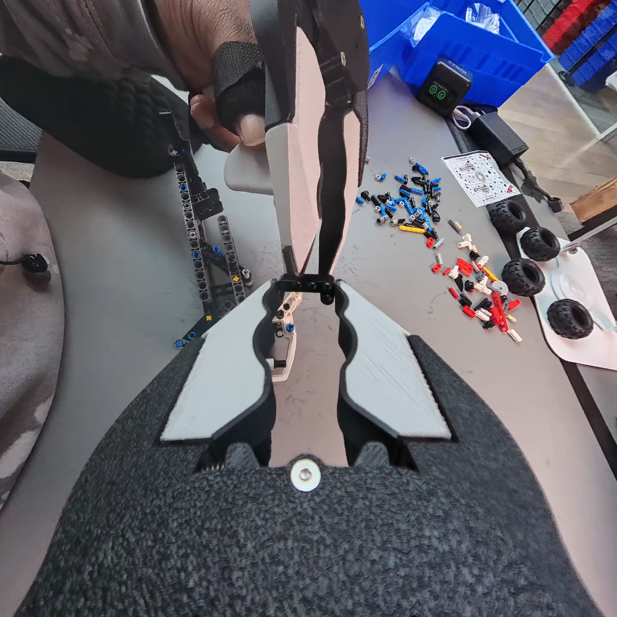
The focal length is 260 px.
Q: Estimate the distance between the camera and the spot at pixel (475, 97). Use inches. Number only.
A: 21.5
Q: I'd like the distance from the camera to the spot at pixel (433, 113). Use inches. Number only.
A: 19.3
Q: What distance is the spot at pixel (235, 31) from the camera at in inches? Number only.
A: 4.9
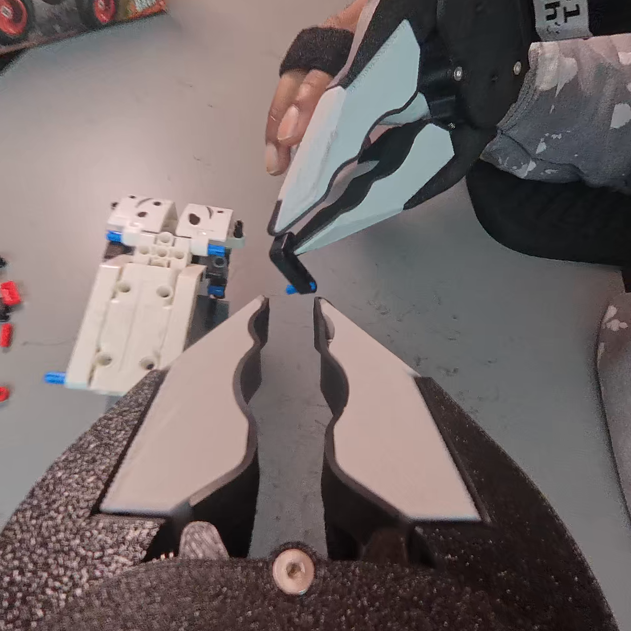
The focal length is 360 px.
Q: Estimate the distance between the camera and the spot at pixel (489, 266). Use inches. Number only.
A: 12.5
Q: I'd like the distance from the camera to the spot at pixel (245, 149). Use inches. Number only.
A: 13.0
Q: What distance is the spot at pixel (159, 97) from the camera at in inches? Number only.
A: 13.5
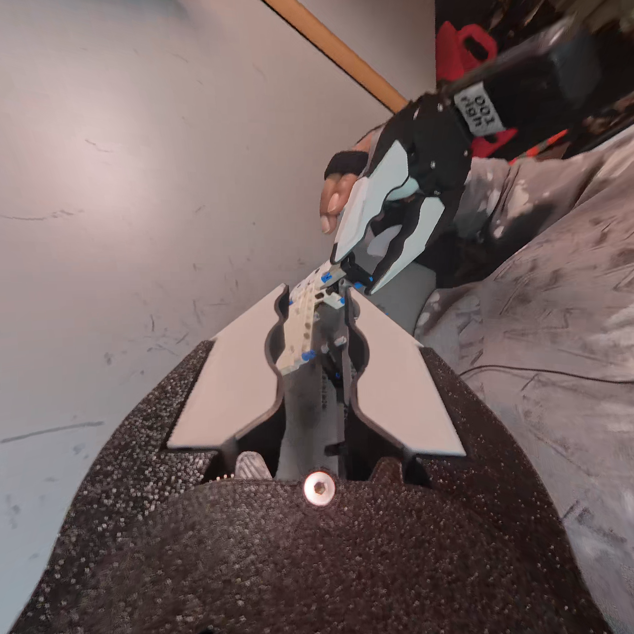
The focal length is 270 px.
Q: Estimate the distance between the camera and the spot at pixel (77, 82). Use inches. Number only.
A: 9.7
Q: I'd like the distance from the camera to the spot at pixel (259, 347). Use inches. Number only.
A: 3.6
Q: What distance is the spot at pixel (519, 324) from the camera at in inches? Number only.
A: 9.7
